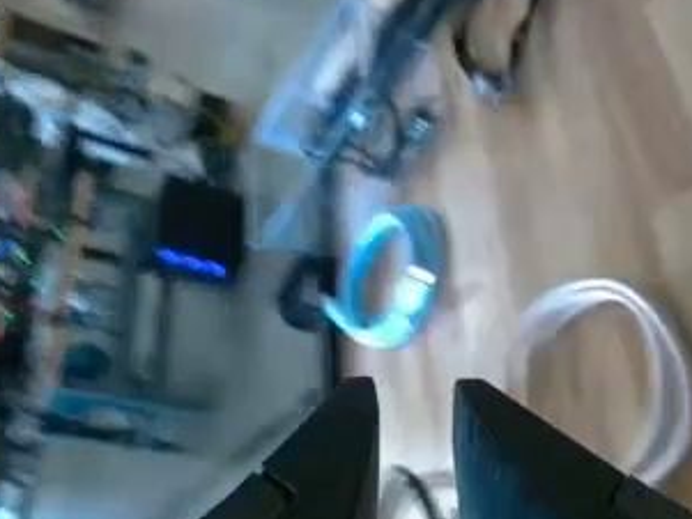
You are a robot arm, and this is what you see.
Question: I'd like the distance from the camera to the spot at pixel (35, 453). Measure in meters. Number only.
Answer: 3.808

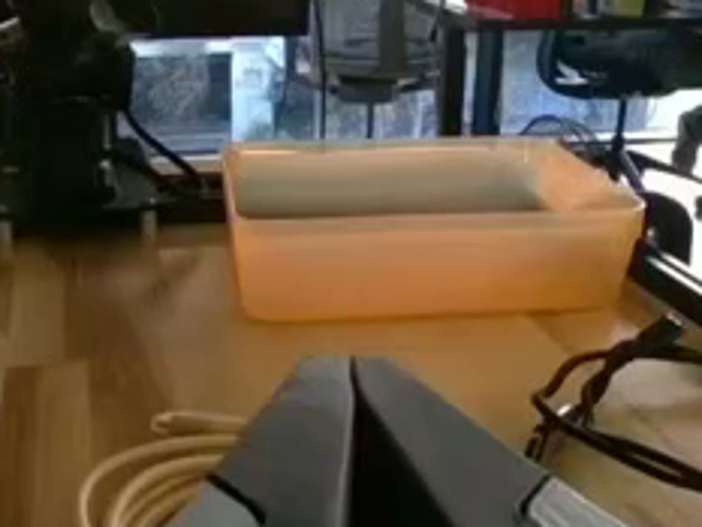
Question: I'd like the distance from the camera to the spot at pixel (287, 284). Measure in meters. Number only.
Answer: 0.583

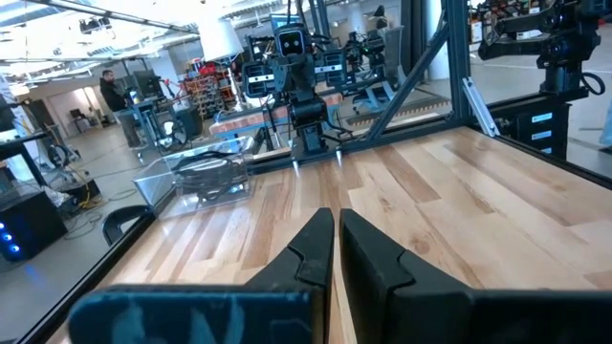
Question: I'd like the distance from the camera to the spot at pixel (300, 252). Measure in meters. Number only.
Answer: 0.073

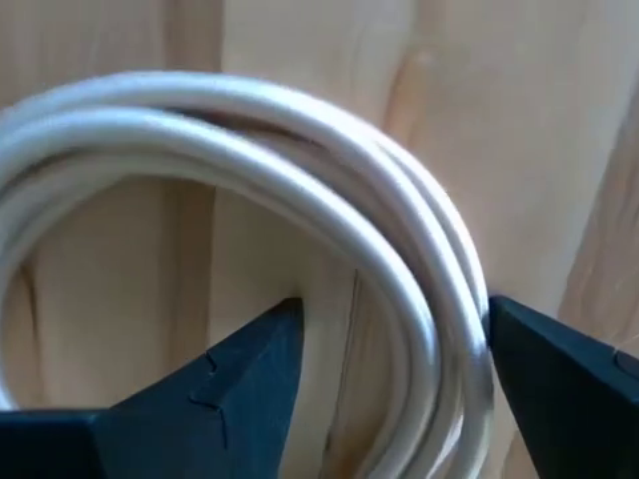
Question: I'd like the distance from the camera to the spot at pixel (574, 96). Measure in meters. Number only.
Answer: 0.078

